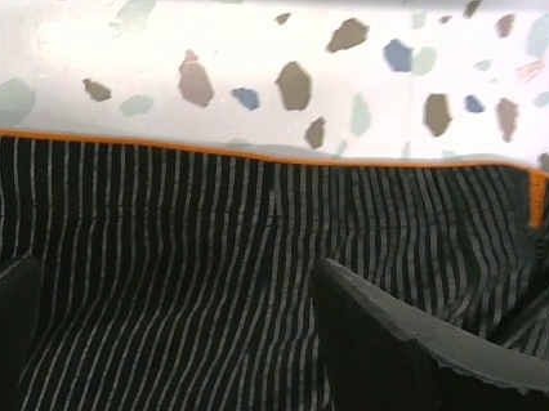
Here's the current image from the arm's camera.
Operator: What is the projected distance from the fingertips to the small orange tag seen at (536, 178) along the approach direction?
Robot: Something like 76 millimetres.
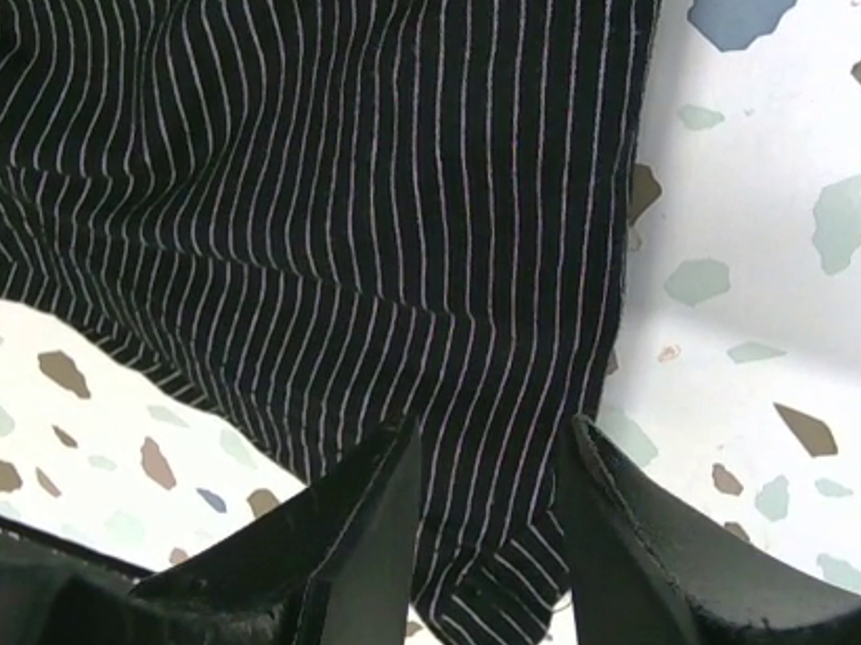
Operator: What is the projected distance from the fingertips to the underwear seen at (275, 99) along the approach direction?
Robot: Something like 69 millimetres.
